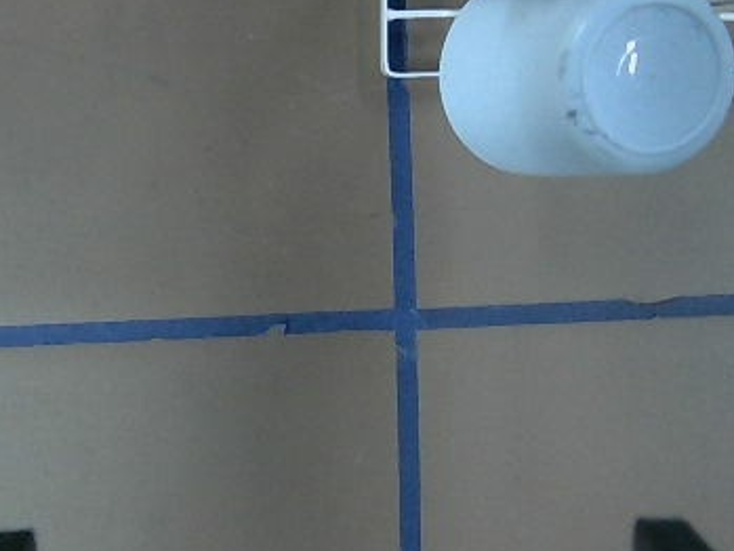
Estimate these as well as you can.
Estimate the camera's range to the surface at [436, 348]. Report lengths in mm.

466 millimetres

From this vantage point, how far off is the surface at [148, 421]? Report lengths in mm.

456 millimetres

So how far away from us is the surface at [150, 245] in this picture? Report lengths in mm.

441 millimetres

Camera-to-surface at [165, 413] range? Report lengths in mm.

456 millimetres

please estimate depth for the surface at [316, 171]
Report lengths in mm.

444 millimetres

camera to the surface at [360, 392] distance pls
Report lengths in mm.

465 millimetres

